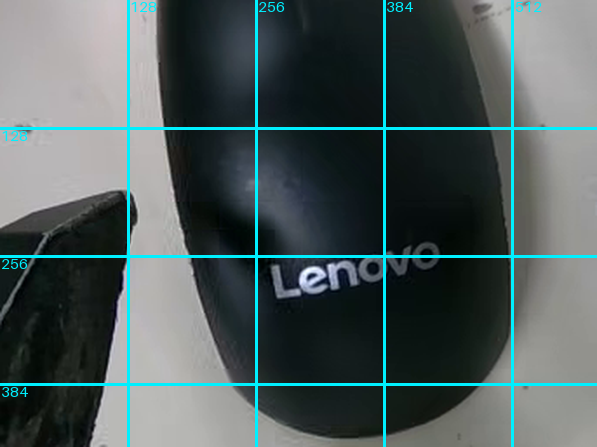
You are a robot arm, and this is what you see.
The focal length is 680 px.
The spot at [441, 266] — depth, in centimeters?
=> 11.4 cm
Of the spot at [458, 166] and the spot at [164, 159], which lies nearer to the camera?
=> the spot at [458, 166]
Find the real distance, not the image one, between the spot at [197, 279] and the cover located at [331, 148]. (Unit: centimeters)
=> 3.3 cm
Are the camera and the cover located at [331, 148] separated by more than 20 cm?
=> no
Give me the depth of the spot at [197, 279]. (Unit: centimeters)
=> 12.3 cm
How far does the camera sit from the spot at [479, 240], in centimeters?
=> 11.7 cm
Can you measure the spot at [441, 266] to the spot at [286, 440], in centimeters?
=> 4.5 cm
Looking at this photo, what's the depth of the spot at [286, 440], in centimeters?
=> 13.0 cm
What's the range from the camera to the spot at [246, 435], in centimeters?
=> 13.1 cm
